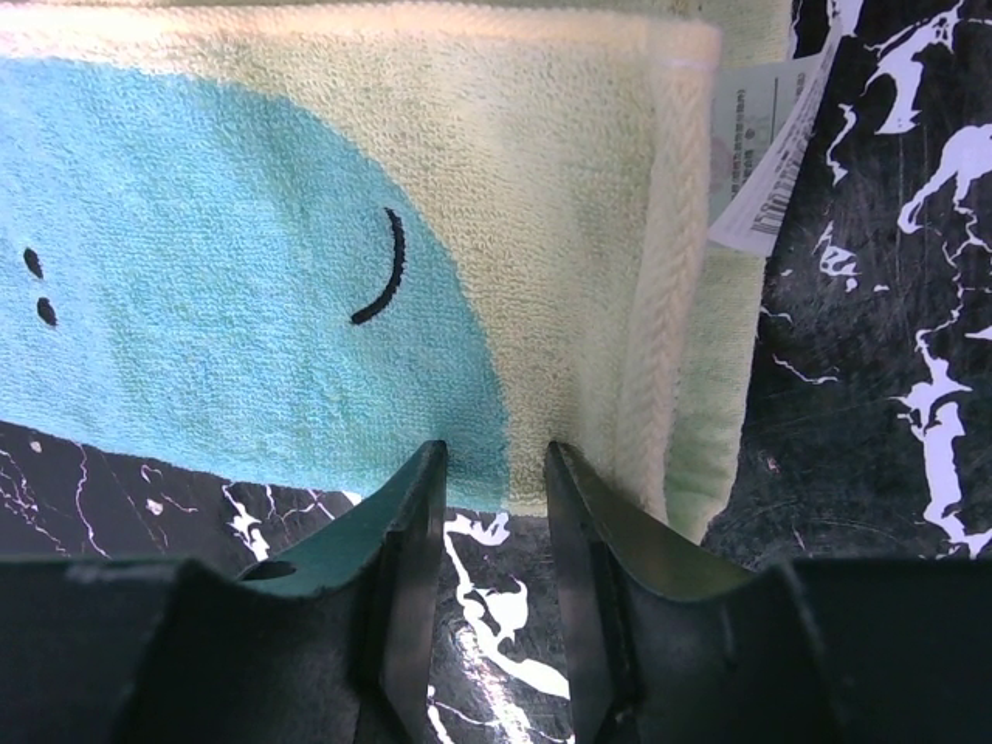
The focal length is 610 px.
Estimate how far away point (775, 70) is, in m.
0.108
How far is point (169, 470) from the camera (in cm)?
19.4
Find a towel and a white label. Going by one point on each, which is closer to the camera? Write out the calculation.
Towel: at (315, 239), depth ≈ 13.8 cm
White label: at (760, 192), depth ≈ 11.5 cm
Comparison: 11.5 < 13.8
Answer: white label
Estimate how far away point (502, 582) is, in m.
0.174
